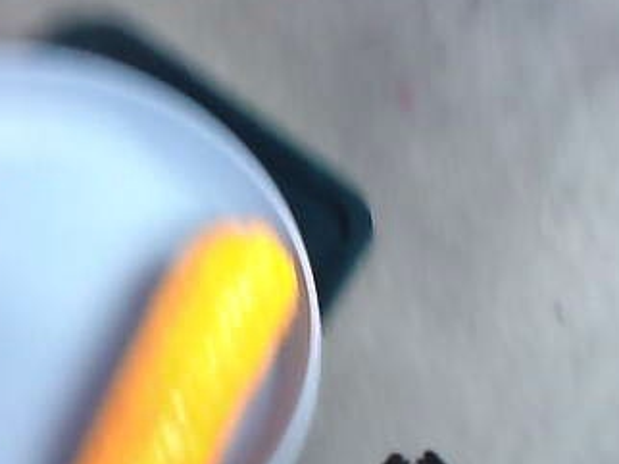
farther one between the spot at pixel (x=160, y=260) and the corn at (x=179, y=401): the spot at pixel (x=160, y=260)
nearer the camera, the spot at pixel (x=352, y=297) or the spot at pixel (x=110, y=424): the spot at pixel (x=110, y=424)
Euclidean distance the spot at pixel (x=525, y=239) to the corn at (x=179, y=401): 8.3 inches
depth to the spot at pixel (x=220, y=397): 12.5 inches
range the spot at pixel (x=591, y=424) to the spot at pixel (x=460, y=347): 3.0 inches
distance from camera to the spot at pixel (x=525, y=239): 17.3 inches
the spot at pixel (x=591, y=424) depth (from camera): 16.1 inches
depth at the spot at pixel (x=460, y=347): 15.9 inches
